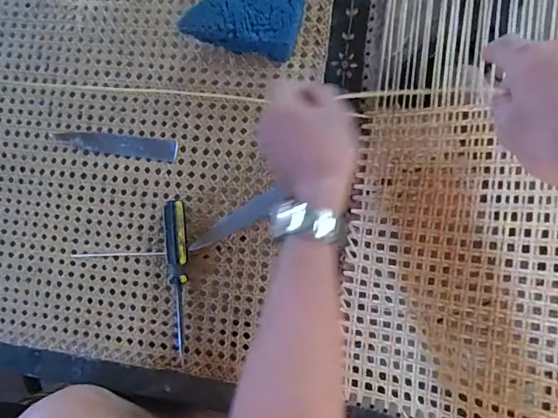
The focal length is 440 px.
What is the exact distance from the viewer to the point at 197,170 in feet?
1.548

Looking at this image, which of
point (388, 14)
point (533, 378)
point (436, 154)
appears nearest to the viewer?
point (533, 378)

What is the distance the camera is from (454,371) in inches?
15.47

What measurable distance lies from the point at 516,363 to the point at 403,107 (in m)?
0.251

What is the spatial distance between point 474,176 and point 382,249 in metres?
0.107

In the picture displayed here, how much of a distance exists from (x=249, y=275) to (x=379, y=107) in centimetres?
21.9

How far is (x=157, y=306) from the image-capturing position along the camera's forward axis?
0.463 meters

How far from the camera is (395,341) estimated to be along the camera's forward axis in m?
0.421

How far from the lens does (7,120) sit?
1.625ft

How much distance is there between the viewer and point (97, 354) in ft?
1.522

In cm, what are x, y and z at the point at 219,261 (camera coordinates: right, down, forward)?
(-6.4, 5.6, 46.0)

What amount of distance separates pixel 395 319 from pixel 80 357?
0.334m

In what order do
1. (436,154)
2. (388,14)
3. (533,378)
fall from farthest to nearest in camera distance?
(388,14) > (436,154) > (533,378)

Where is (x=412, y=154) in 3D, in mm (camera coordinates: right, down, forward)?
(128, -52, 430)

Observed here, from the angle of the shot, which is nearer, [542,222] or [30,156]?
[542,222]

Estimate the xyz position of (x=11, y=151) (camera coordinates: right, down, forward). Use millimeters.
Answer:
(-307, -66, 491)

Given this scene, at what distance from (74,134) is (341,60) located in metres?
0.305

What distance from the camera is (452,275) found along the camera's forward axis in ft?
1.311

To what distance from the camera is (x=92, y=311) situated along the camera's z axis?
1.538 feet

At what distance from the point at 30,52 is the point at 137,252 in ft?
0.874

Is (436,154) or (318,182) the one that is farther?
(436,154)

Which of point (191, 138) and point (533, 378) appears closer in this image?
point (533, 378)

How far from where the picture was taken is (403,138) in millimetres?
437
